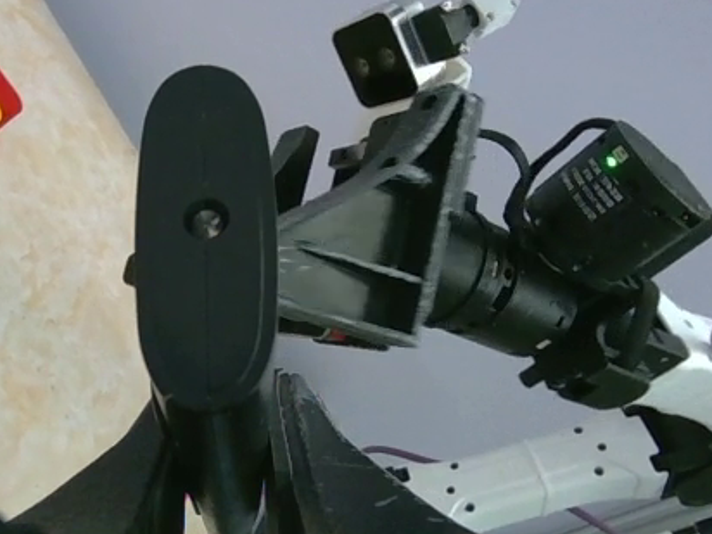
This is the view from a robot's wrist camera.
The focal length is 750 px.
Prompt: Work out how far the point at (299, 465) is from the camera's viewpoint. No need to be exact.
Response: 10 cm

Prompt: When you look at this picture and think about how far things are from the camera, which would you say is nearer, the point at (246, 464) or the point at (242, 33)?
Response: The point at (246, 464)

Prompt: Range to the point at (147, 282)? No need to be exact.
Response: 8 cm

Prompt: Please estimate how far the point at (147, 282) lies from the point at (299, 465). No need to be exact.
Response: 4 cm

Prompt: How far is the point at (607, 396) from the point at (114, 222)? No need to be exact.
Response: 50 cm

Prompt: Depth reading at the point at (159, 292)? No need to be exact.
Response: 8 cm

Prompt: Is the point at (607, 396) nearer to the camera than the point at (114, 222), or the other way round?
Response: The point at (607, 396)

